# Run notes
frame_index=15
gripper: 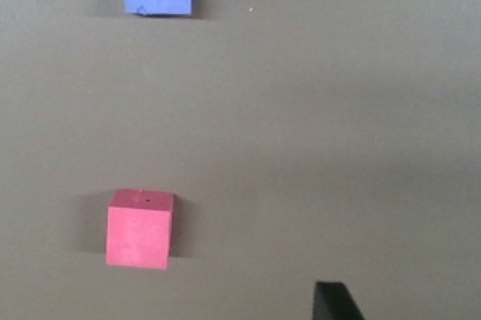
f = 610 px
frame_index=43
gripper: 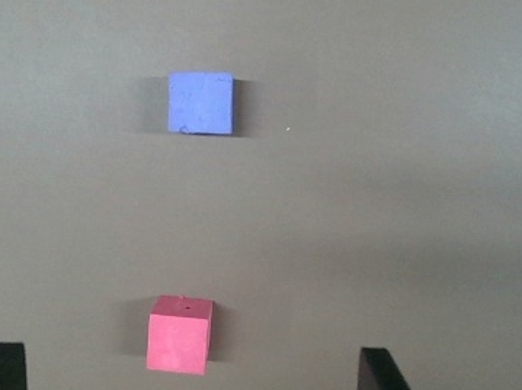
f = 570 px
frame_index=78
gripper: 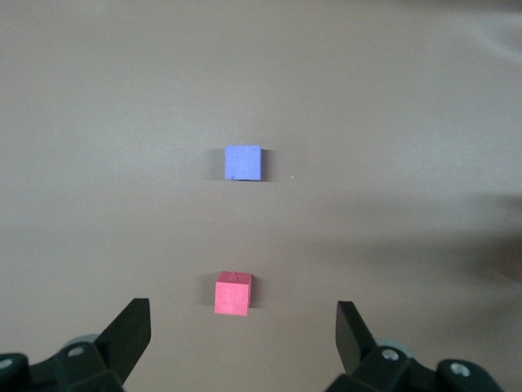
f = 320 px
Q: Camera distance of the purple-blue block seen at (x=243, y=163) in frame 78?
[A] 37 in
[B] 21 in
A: B
